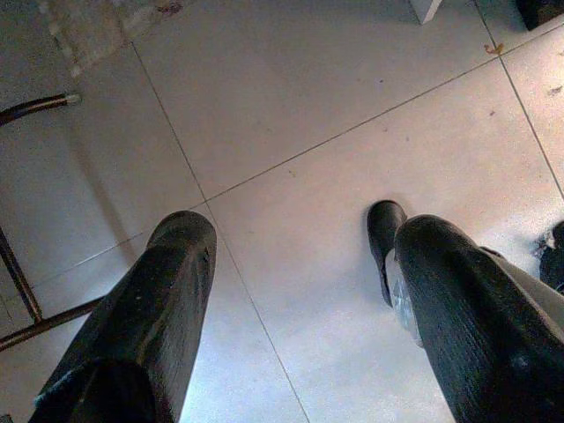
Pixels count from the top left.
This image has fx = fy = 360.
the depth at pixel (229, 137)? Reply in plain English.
Pixel (229, 137) appears at a camera distance of 68.4 cm.
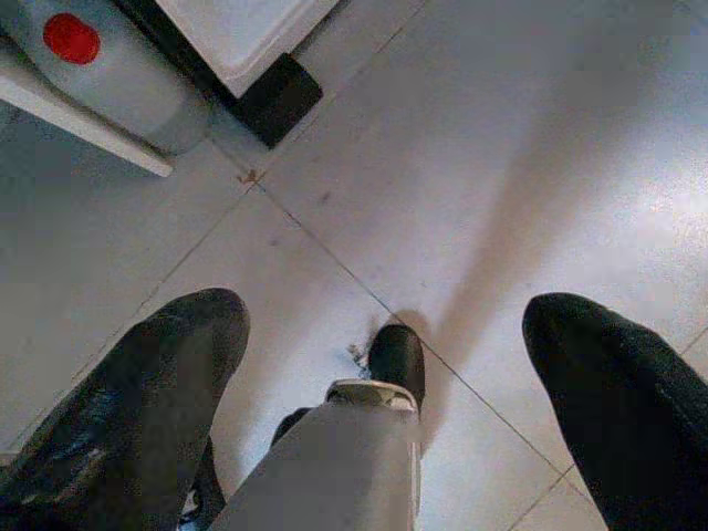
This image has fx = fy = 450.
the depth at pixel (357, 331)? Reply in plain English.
Pixel (357, 331) appears at a camera distance of 62.3 cm.
